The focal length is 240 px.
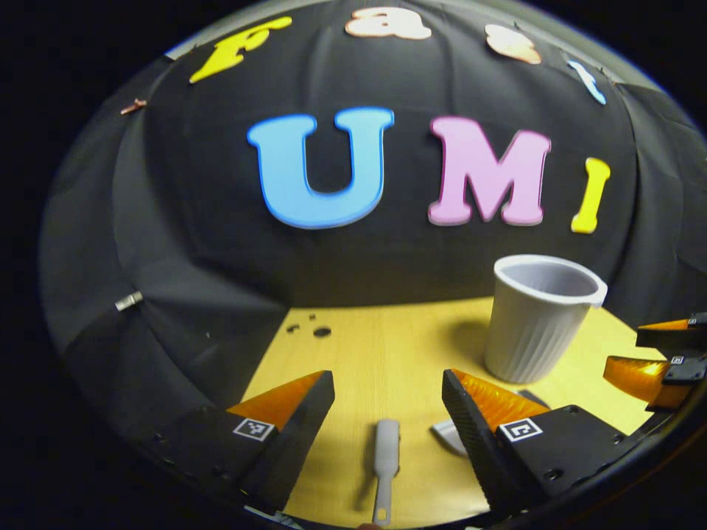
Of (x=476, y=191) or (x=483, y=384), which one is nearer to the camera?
(x=483, y=384)

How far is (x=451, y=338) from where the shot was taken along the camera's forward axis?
42.4 centimetres

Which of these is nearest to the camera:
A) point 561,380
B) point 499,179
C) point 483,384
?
point 483,384

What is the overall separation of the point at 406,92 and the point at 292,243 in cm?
40.2

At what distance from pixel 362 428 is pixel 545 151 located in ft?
2.22

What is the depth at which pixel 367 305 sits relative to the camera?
1.823 ft

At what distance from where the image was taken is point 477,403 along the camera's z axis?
0.07 metres

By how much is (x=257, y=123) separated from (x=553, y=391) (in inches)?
29.72

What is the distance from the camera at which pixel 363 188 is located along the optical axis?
40.7 cm

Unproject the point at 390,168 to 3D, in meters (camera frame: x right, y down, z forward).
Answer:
(0.062, -0.199, 0.388)

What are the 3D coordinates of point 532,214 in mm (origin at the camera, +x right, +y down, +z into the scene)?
(398, -134, 407)

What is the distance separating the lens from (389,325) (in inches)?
19.42

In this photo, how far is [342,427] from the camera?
24.7 centimetres

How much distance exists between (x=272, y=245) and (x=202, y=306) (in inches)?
9.68

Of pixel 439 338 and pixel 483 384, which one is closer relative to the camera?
pixel 483 384

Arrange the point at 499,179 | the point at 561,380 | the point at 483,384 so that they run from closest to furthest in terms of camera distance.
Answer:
1. the point at 483,384
2. the point at 561,380
3. the point at 499,179

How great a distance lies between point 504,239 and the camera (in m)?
0.45

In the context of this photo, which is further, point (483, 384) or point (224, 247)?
point (224, 247)

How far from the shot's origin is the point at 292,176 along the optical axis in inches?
15.56

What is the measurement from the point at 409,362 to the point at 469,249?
29.7 cm

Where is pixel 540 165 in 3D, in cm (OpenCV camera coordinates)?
(39.6, -25.4, 34.9)

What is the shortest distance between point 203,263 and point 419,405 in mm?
551

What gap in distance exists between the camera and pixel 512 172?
1.203ft
